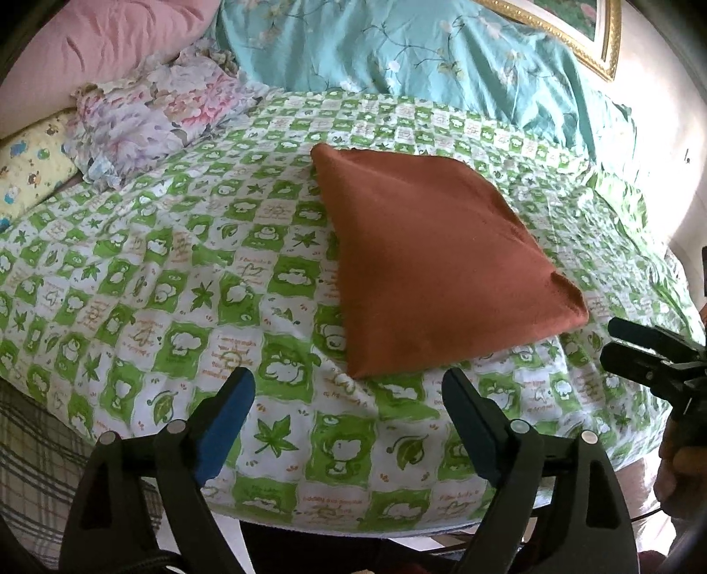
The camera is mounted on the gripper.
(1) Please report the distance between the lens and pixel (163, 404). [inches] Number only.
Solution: 5.6
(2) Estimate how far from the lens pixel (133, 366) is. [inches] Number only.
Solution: 6.0
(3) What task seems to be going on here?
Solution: Handling or folding cloth on a bed
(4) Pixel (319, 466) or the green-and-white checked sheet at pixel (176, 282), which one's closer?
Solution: pixel (319, 466)
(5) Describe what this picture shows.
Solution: A reddish-brown piece of fabric lies on a bed with a green-and-white patterned sheet, with pillows and bedding behind it and black gripper jaws in the foreground.
